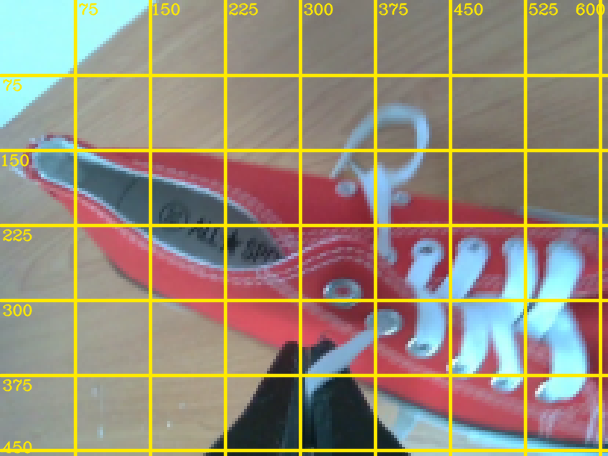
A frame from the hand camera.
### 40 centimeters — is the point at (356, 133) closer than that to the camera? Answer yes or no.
Yes.

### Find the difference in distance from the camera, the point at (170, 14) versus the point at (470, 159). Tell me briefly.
About 11.3 centimeters.

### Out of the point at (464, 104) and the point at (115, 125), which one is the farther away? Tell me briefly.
The more distant is the point at (115, 125).

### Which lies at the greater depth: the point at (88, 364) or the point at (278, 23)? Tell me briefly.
The point at (88, 364) is the more distant one.

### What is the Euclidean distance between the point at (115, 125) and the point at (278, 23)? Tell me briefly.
Straight line: 19.4 centimeters.

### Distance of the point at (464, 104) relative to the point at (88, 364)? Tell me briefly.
I'd say 41.3 centimeters.

